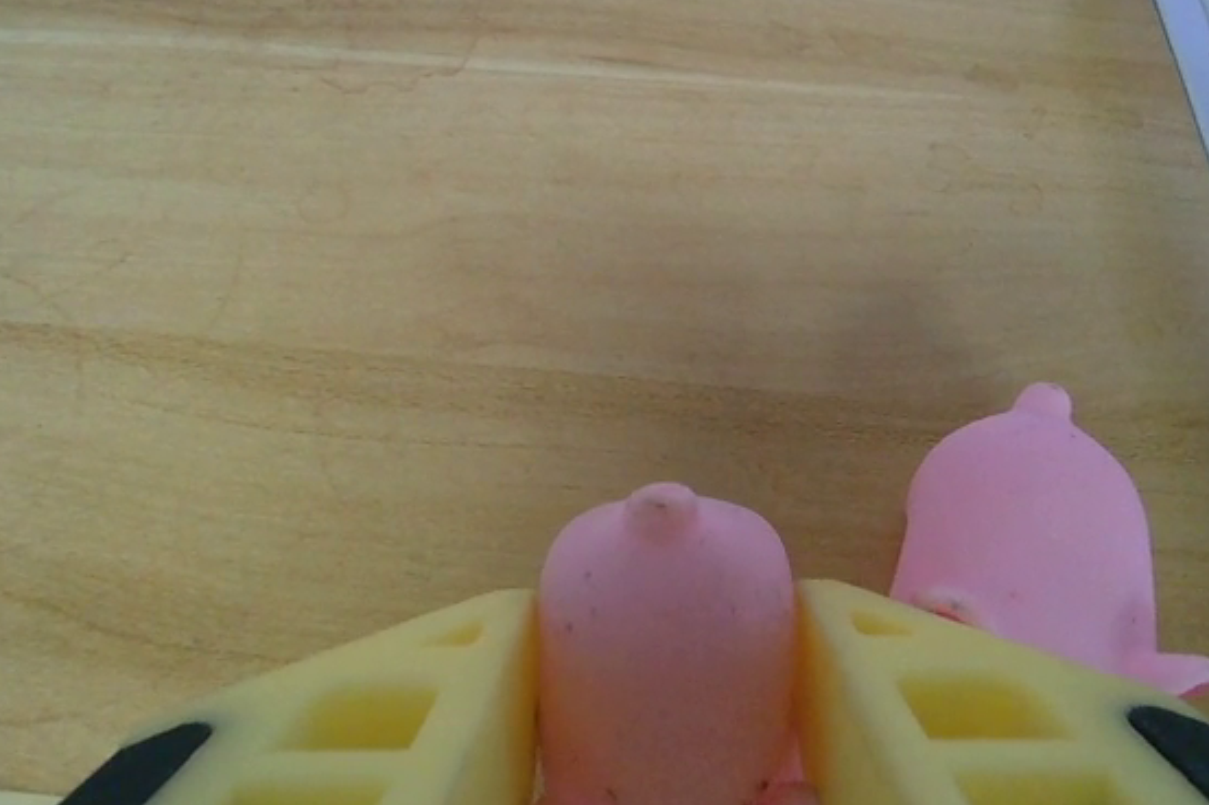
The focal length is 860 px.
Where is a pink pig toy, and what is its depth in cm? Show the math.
Position in the image: (667, 593)
Endpoints: (541, 648), (796, 648)
Span in the image = 796 − 541 = 255 px
Actual span ≈ 2.5 cm
Distance from the camera = focal length × actual span ÷ span in the image = 860 × 2.5 ÷ 255 = 8.4 cm
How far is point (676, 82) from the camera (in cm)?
17.5
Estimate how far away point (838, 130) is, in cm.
16.8
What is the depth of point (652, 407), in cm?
13.6
